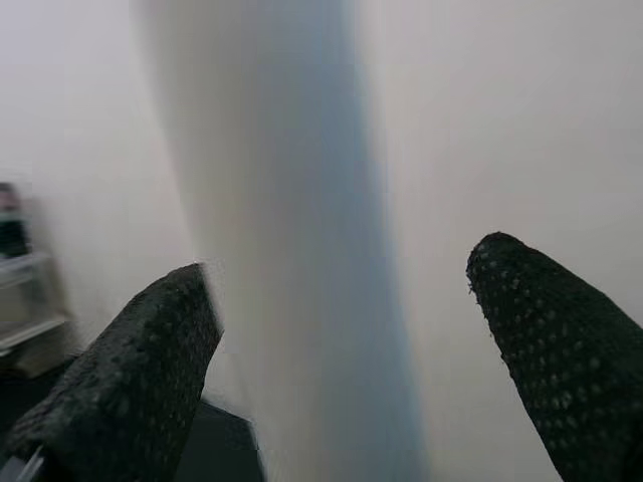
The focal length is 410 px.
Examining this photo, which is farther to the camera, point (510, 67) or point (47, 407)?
point (510, 67)

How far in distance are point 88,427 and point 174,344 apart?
19 mm

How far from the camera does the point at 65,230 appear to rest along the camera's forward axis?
761 mm

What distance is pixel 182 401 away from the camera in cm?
7.1

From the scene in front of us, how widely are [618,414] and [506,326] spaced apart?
2.7 cm

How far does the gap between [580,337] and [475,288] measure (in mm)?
34

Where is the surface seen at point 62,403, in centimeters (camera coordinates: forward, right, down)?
(5.3, -3.6, 2.3)

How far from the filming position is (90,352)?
0.206 ft

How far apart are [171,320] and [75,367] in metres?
0.02

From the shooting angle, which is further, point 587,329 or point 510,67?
point 510,67

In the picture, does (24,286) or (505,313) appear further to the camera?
(24,286)

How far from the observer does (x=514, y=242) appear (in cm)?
9.4

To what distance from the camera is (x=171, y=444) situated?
67mm

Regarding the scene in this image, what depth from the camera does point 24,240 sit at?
2.641 feet

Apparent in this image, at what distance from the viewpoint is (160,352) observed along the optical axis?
0.07m

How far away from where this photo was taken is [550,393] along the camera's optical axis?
6.7cm

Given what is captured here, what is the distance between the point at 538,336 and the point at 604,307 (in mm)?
12

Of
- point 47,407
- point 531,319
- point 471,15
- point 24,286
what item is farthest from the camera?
point 24,286

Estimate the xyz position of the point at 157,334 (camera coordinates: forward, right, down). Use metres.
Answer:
(0.067, -0.029, 0.017)

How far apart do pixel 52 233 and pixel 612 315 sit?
0.93 m

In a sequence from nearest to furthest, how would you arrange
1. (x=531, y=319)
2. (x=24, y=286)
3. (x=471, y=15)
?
(x=531, y=319) → (x=471, y=15) → (x=24, y=286)

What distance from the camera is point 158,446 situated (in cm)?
6.3

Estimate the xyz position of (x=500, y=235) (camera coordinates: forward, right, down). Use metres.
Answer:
(0.100, 0.042, 0.000)
